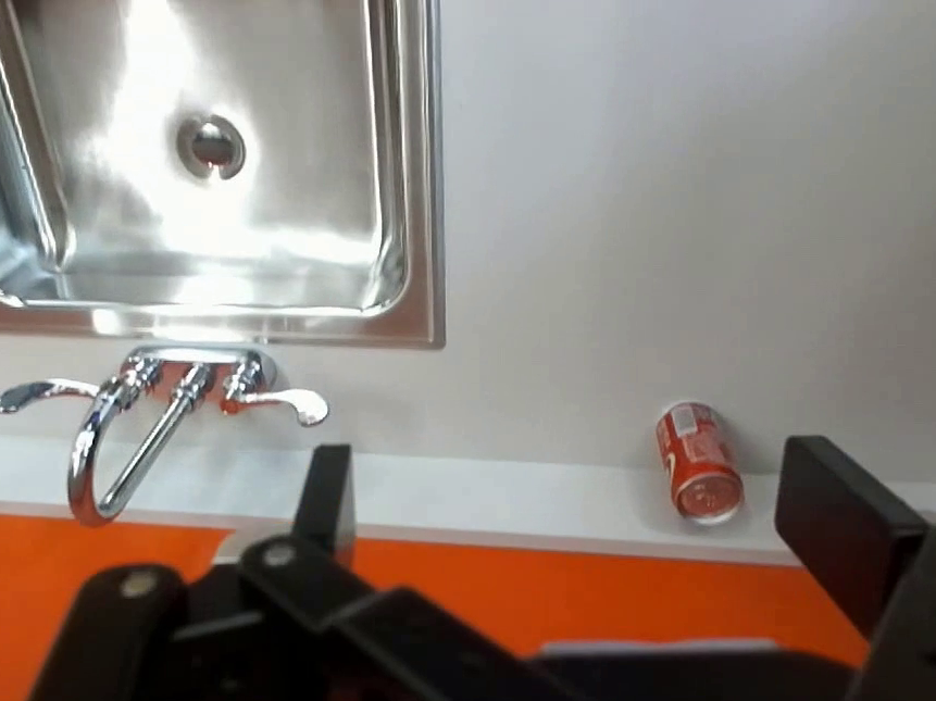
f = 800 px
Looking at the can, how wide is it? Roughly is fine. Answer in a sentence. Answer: The breadth of the can is about 5 centimeters.
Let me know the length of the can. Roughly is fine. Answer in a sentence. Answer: A ruler laid along the can would read about 11 centimeters.
